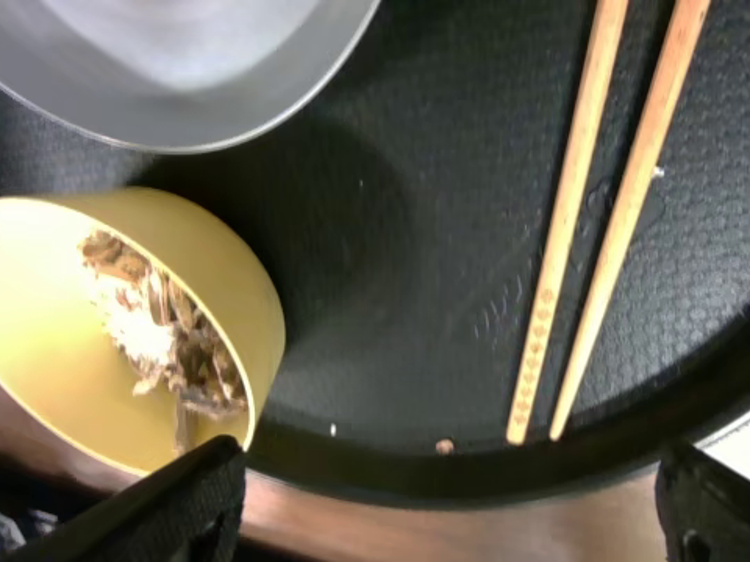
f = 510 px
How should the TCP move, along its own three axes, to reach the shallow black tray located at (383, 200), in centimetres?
Move 2.3 cm left, 2.3 cm up and 9.9 cm forward.
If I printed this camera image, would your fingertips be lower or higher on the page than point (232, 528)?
The fingertips are higher in the camera image.
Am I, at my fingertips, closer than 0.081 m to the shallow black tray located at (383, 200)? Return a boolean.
False
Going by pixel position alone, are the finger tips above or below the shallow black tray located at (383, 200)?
In the shot, the finger tips are below the shallow black tray located at (383, 200).
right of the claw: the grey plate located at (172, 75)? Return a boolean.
False
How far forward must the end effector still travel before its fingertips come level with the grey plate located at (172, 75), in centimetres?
The grey plate located at (172, 75): 10.9 cm.
